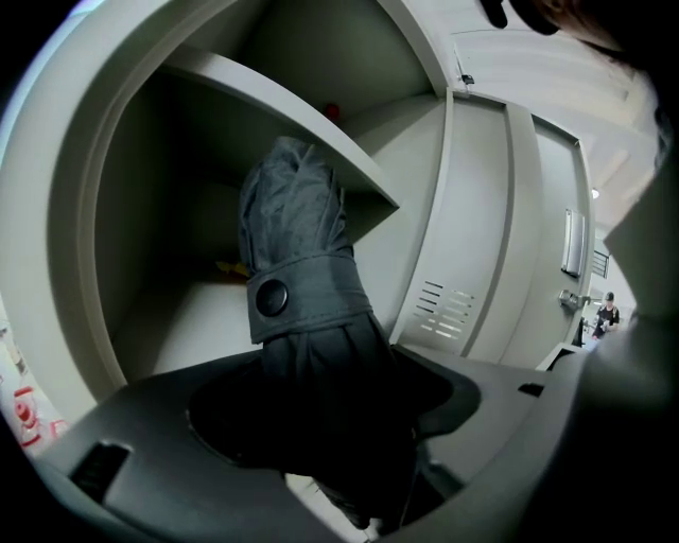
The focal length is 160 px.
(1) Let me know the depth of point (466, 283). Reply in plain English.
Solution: Approximately 16.3 cm.
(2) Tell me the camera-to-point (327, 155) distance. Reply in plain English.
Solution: 13.8 cm from the camera.
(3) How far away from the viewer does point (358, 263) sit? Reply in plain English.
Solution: 26.4 cm or so.
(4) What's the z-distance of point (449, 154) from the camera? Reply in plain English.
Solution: Maybe 15.7 cm.
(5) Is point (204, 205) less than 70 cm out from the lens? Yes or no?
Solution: Yes
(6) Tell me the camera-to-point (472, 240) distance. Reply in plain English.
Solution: Maybe 16.0 cm.
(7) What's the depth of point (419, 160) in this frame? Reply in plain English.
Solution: Roughly 20.0 cm.
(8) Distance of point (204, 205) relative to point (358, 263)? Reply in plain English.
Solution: Somewhere around 38.5 cm.
